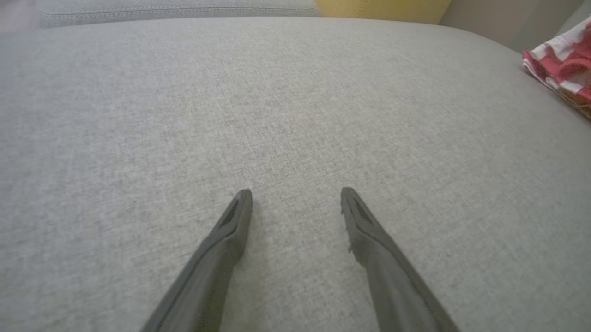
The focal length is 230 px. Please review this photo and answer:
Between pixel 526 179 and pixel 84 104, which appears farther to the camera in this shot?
pixel 526 179

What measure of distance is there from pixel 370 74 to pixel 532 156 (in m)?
0.144

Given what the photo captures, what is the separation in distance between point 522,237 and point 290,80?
177 mm

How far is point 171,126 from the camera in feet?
0.406

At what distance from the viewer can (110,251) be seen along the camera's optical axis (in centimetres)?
8.3

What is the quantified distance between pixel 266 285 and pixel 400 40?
317mm

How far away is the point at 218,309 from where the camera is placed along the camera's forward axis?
0.070 meters

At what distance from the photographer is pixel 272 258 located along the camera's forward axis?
91 millimetres

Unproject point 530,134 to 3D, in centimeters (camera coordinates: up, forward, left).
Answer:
(3.6, 18.7, -20.8)

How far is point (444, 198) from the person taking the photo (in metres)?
0.125

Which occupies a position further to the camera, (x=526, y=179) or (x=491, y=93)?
(x=491, y=93)

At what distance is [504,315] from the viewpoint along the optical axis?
0.097 metres

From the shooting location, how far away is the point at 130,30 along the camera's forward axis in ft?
0.667

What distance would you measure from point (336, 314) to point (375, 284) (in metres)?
0.024

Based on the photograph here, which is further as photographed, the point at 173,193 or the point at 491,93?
the point at 491,93

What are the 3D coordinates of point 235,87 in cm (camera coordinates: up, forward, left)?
(6.0, 15.3, 4.0)

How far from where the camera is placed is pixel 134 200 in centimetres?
9.6

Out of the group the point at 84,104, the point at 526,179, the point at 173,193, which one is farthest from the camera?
the point at 526,179

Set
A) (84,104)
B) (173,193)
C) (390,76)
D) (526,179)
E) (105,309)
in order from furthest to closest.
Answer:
1. (390,76)
2. (526,179)
3. (84,104)
4. (173,193)
5. (105,309)

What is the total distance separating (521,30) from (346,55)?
570 millimetres

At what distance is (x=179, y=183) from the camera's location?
0.104m

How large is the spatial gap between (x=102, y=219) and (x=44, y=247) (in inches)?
0.83

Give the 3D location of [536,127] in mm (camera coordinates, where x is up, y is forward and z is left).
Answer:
(45, 197, -226)
